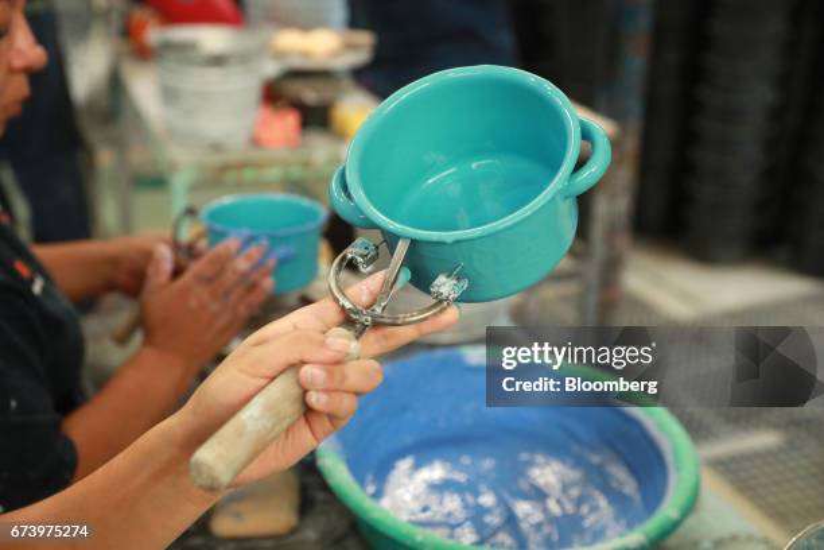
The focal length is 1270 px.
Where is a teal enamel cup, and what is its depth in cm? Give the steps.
Position in the image: (473, 177)
Edge pixels: (333, 182), (605, 169)
Apparent size = √((605 - 333)² + (182 - 169)²) = 272 px
Actual size ≈ 16.0 cm
Depth = focal length × actual size / apparent size = 1270 × 16.0 / 272 = 74.7 cm
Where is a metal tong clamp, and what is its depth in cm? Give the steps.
Position in the image: (376, 312)
Edge pixels: (329, 278), (457, 298)
Apparent size = √((457 - 329)² + (298 - 278)²) = 130 px
Actual size ≈ 7.3 cm
Depth = focal length × actual size / apparent size = 1270 × 7.3 / 130 = 71.3 cm
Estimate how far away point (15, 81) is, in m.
1.007
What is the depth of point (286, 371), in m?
0.684
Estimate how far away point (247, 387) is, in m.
0.687
